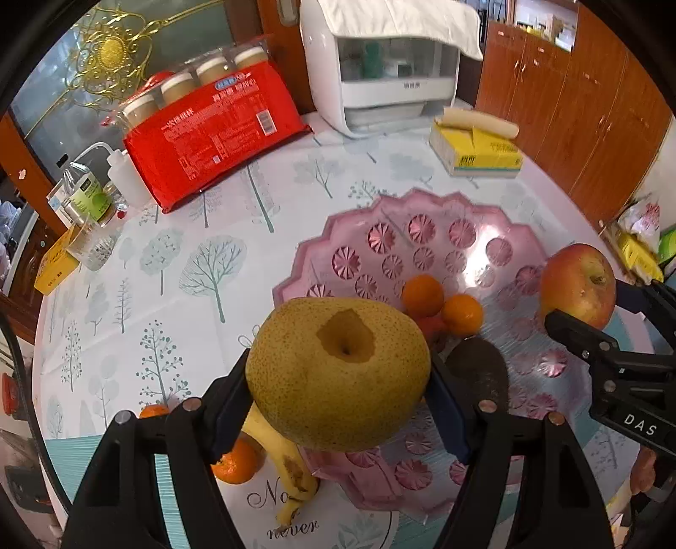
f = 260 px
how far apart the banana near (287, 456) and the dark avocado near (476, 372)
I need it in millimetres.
Straight line: 157 mm.

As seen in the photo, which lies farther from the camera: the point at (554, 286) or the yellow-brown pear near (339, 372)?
It's the point at (554, 286).

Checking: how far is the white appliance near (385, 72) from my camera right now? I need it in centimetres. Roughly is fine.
Maybe 30 cm.

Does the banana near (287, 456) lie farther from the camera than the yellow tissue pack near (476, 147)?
no

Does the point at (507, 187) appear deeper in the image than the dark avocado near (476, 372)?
yes

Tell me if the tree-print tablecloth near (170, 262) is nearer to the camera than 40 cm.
yes

